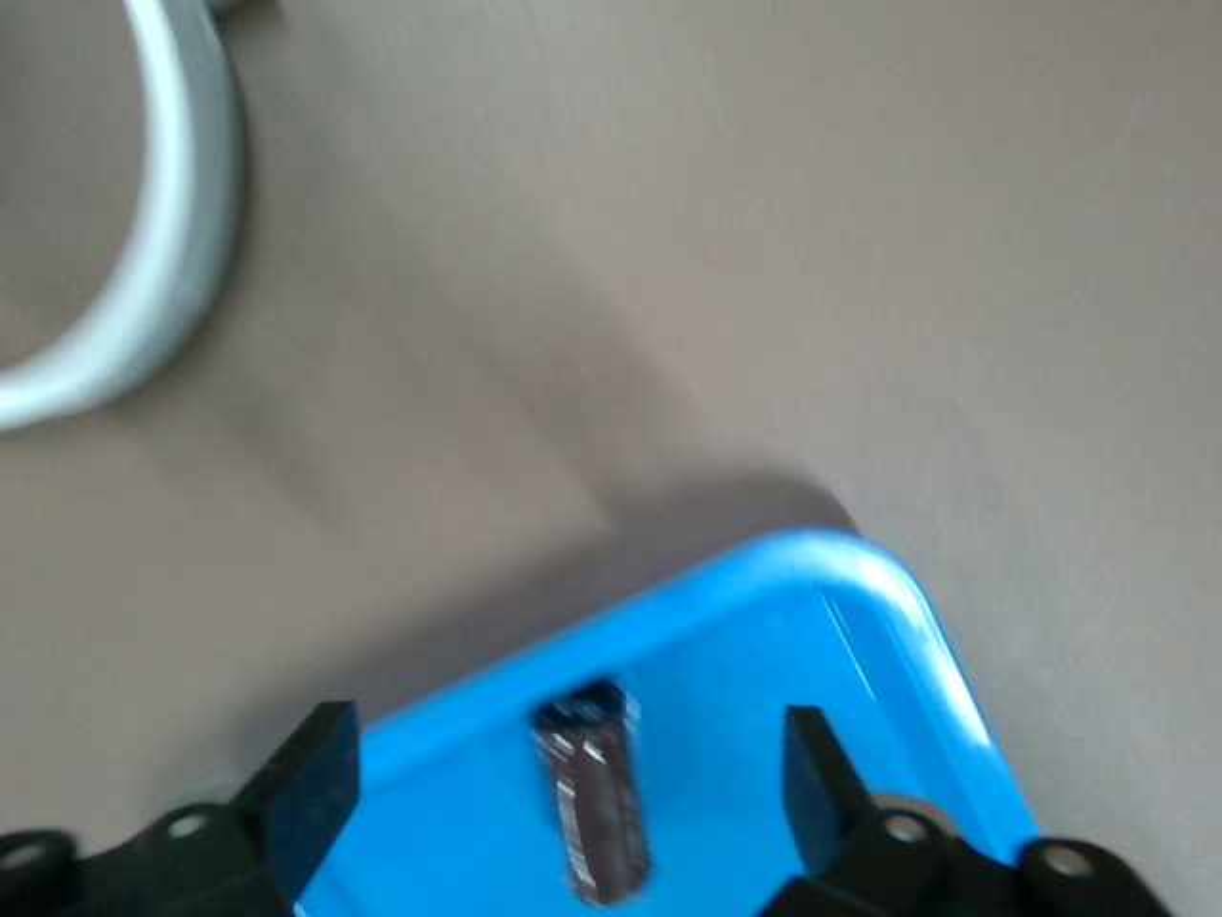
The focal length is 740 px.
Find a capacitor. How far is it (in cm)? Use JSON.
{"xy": [594, 812], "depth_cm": 22.4}
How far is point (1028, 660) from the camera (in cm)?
23.5
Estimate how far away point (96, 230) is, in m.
0.211
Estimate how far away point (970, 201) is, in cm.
20.4
